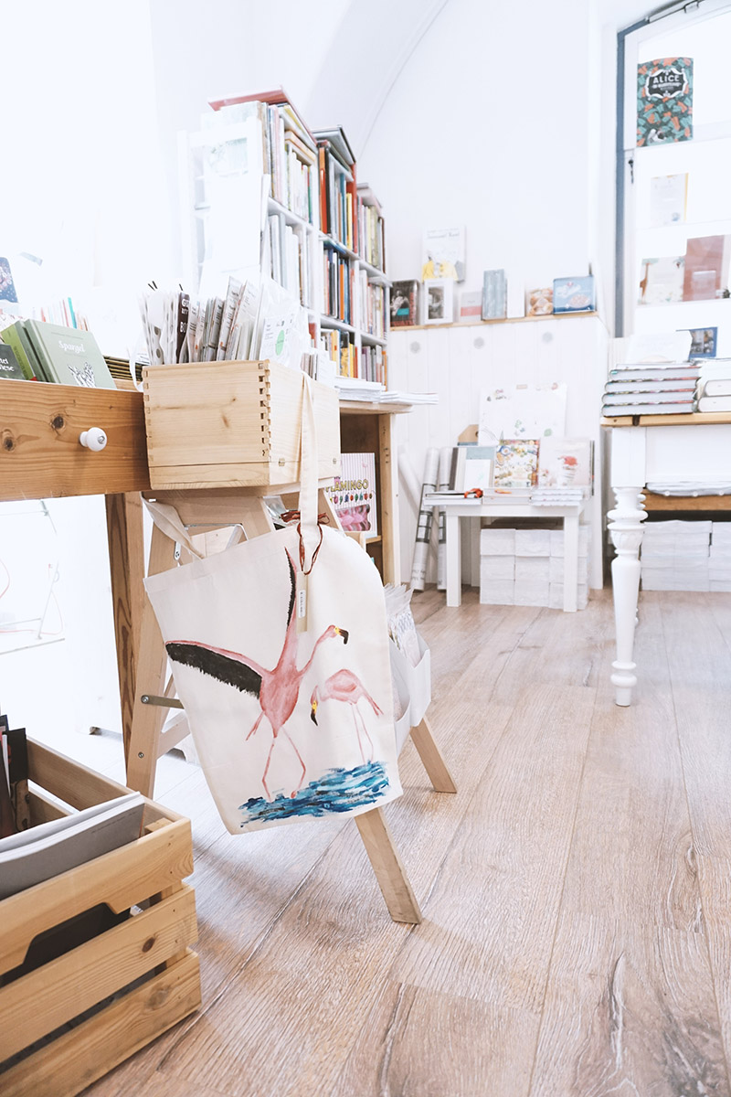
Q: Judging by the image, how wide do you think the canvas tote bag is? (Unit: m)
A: 0.33 meters.
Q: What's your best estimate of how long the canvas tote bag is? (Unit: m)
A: 0.68 meters.
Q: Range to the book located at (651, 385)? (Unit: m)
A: 2.47 meters.
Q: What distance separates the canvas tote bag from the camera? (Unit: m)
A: 1.43 meters.
